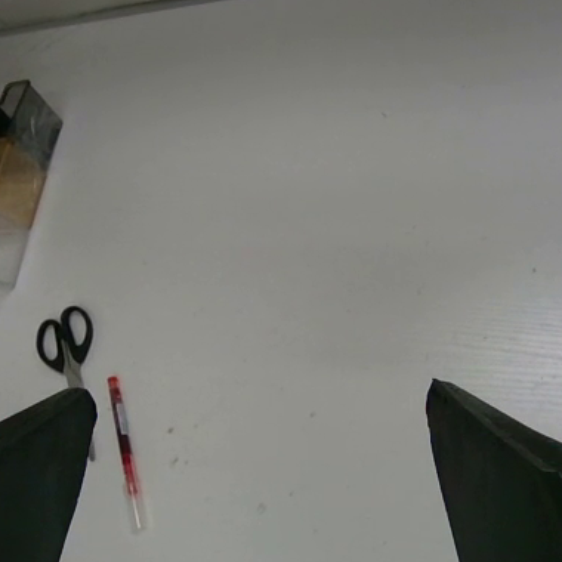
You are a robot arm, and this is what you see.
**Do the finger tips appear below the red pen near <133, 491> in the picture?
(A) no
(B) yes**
(A) no

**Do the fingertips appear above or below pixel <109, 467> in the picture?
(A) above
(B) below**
(A) above

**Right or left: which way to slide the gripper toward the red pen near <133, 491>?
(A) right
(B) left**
(B) left

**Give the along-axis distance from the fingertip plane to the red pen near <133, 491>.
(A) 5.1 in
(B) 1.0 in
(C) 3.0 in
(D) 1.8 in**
(A) 5.1 in

